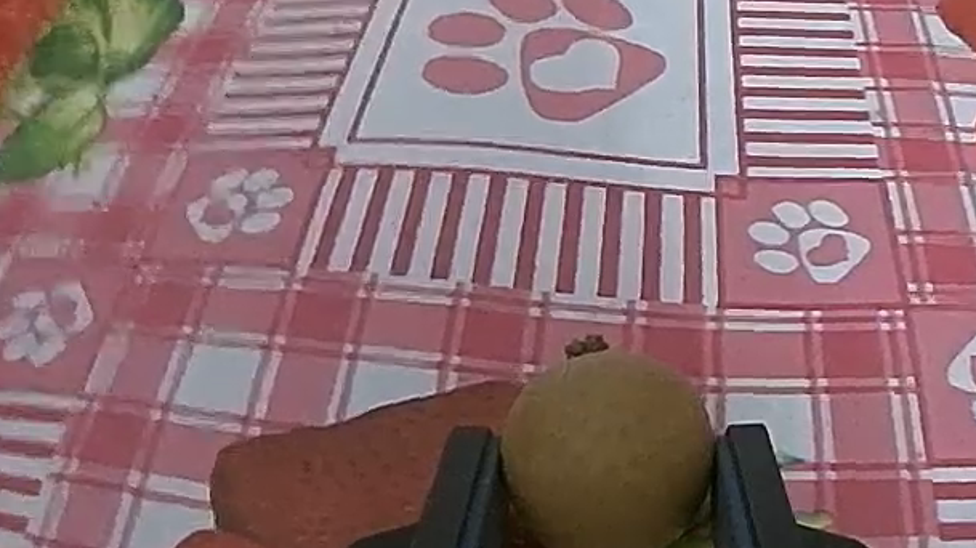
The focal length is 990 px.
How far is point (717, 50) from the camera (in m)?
0.196
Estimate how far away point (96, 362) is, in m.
0.141
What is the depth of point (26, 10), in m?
0.216
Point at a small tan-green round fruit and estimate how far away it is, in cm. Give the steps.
Location: (603, 436)
Endpoints: (502, 458), (710, 458)
Size in the image = 710 - 502 = 208 px
Real size ≈ 2.5 cm
Depth = focal length · real size / size in the image = 990 · 2.5 / 208 = 11.9 cm
